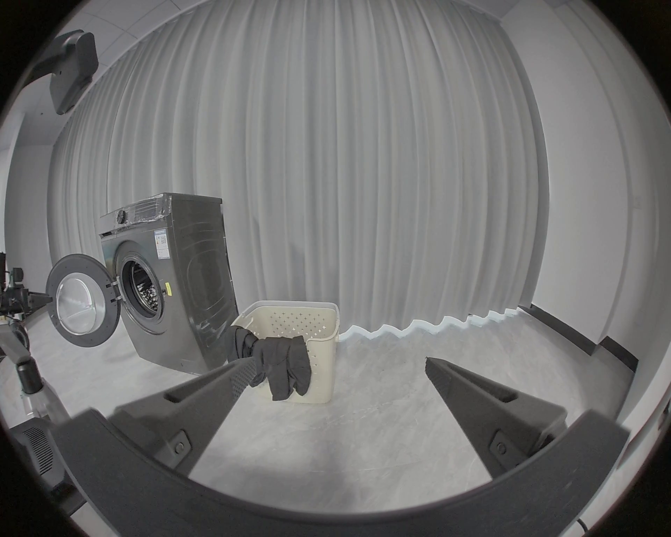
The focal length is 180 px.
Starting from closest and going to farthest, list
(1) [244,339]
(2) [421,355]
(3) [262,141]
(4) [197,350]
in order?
1. (1) [244,339]
2. (4) [197,350]
3. (3) [262,141]
4. (2) [421,355]

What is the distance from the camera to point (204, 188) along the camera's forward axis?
86.9 centimetres

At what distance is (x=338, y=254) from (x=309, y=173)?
0.435m

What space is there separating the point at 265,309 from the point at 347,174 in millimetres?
751

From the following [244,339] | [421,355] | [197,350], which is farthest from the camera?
[421,355]

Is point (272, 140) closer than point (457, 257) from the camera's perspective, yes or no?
Yes

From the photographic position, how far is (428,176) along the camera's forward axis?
2.718 feet

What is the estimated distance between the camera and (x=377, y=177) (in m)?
0.838

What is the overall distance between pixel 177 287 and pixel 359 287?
2.842ft

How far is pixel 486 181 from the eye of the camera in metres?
0.818

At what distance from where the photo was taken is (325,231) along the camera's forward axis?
932 millimetres

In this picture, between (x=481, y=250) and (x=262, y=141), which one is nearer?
(x=262, y=141)

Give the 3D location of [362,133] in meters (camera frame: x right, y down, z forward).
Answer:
(0.134, -0.673, 0.776)

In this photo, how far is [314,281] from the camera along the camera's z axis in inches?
38.74

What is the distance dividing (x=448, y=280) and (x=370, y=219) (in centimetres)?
60.1

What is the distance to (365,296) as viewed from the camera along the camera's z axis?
1019 mm

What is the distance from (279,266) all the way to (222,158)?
68.4 cm

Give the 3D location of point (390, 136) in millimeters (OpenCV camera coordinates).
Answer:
(275, -664, 776)

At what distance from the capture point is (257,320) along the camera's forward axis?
2.473 ft

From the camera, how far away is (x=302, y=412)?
1.945 feet

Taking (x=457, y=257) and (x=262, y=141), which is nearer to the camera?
(x=262, y=141)

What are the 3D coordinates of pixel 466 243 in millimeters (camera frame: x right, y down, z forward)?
(781, -144, 942)

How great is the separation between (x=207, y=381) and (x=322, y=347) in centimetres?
51.5
